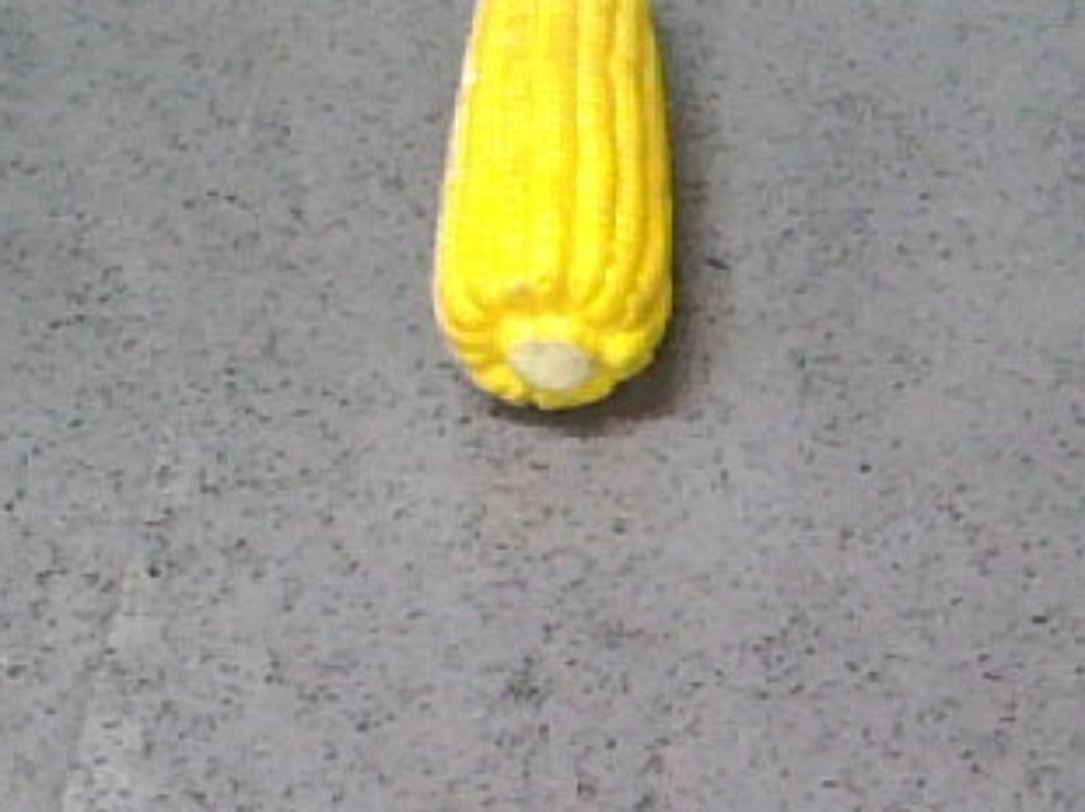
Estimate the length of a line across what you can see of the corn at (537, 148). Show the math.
Real span ≈ 4.8 cm
Edge pixels: (449, 148), (666, 148)
Span in pixels = 666 - 449 = 217 px
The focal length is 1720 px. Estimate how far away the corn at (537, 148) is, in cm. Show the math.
Distance = focal length · real span / span in pixels = 1720 · 4.8 / 217 = 38.0 cm
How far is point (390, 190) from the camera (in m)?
0.436
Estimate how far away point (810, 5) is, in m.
0.485
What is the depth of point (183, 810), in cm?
32.2
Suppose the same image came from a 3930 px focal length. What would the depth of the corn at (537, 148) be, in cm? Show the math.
Distance = focal length · real span / span in pixels = 3930 · 4.8 / 217 = 86.9 cm
